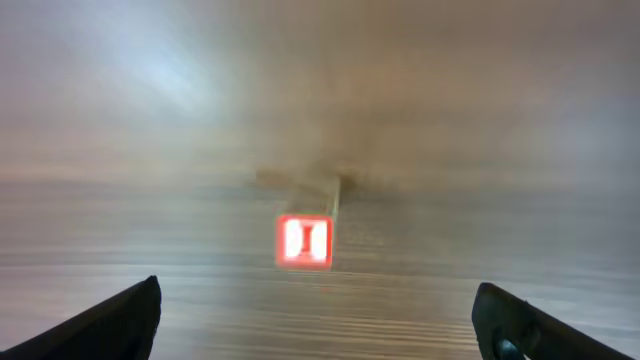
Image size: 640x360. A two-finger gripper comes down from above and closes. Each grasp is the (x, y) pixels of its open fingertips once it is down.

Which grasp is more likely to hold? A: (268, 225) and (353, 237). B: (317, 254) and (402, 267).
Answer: A

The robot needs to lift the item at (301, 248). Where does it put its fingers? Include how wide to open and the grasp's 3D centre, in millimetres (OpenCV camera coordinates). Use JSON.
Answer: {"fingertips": [[271, 222], [349, 225]], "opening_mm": 53, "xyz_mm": [-5, 30, 220]}

